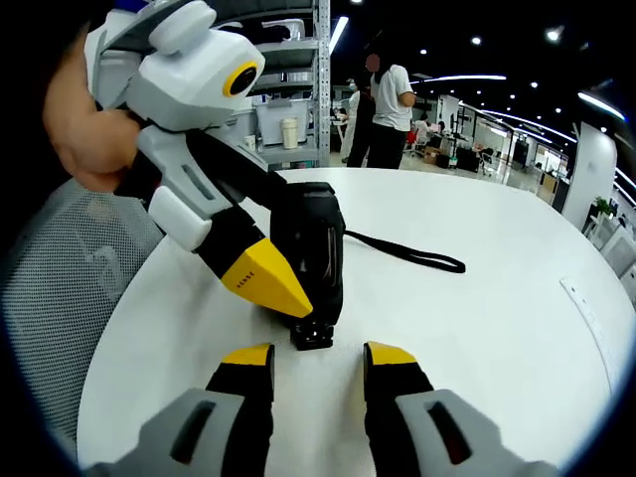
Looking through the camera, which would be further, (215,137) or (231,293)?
(231,293)

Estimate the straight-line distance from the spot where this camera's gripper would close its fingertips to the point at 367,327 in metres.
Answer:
0.035

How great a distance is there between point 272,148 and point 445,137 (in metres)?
4.376

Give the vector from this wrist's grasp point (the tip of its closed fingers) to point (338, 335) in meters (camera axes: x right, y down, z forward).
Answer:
(0.008, 0.003, 0.015)

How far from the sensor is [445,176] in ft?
1.616

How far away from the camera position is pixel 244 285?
0.095m

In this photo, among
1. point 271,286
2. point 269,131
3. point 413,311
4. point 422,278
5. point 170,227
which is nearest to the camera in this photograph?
point 170,227

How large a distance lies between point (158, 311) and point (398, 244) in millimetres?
251

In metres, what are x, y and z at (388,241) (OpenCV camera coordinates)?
(0.071, -0.003, 0.217)

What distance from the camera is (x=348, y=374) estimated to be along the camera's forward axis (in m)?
0.115

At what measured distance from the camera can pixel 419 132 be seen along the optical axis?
3957 mm

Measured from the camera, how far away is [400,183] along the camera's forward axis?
0.410 metres

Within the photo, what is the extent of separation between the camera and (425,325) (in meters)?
0.141

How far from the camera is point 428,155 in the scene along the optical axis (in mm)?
3780

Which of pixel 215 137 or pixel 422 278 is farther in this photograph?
pixel 422 278

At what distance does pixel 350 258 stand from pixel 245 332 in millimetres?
121

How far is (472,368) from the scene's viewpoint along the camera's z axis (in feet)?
0.342

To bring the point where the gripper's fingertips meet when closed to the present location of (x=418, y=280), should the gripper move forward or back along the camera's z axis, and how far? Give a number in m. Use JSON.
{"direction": "forward", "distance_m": 0.056}

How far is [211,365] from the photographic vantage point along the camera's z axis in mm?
114

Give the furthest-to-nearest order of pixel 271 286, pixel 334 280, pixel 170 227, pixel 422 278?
pixel 422 278 > pixel 334 280 > pixel 271 286 > pixel 170 227

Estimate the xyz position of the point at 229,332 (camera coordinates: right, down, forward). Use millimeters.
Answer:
(-70, 66, 139)

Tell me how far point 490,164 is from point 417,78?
121.95 inches

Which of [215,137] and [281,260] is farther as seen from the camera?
[215,137]

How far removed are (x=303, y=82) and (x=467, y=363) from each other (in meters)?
2.163

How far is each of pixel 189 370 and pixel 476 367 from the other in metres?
0.208

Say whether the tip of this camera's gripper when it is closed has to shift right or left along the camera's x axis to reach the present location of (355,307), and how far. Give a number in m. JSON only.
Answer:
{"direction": "right", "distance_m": 0.023}

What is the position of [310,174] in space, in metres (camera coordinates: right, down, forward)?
(-0.025, -0.157, 0.447)
